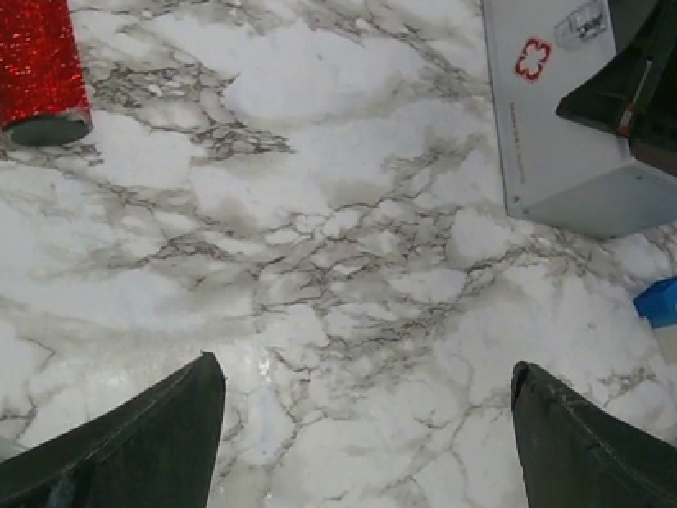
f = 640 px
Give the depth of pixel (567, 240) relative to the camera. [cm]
Looks like 58.3 cm.

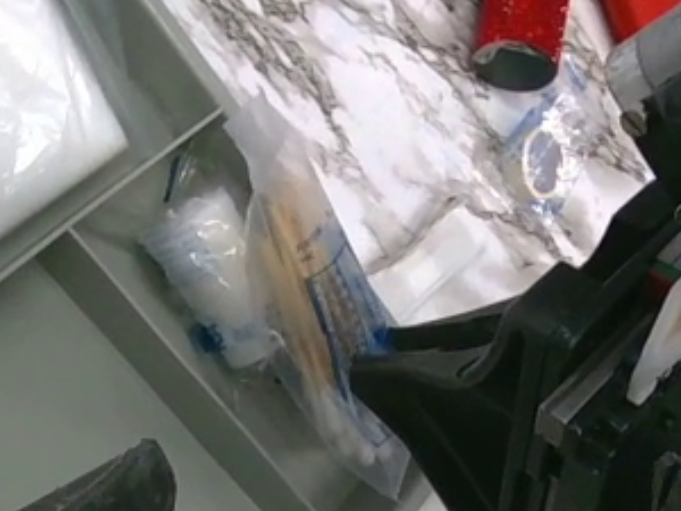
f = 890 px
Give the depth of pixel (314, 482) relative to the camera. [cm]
Looks like 32.5 cm.

